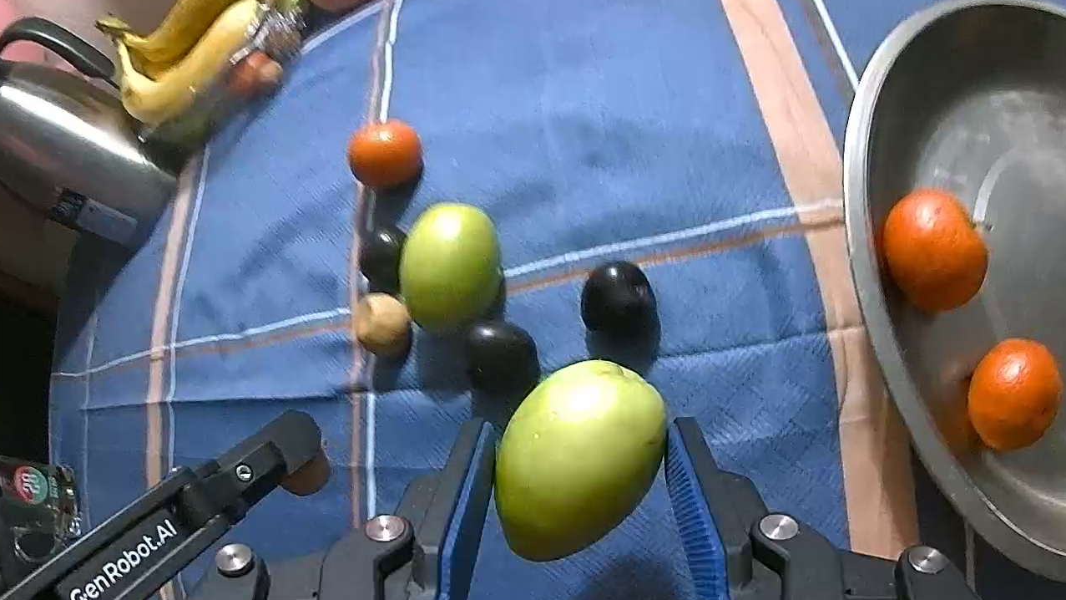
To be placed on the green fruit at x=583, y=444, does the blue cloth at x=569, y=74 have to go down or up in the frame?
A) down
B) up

A) down

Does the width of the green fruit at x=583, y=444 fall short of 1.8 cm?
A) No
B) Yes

A) No

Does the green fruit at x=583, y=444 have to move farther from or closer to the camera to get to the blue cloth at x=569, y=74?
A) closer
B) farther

B) farther

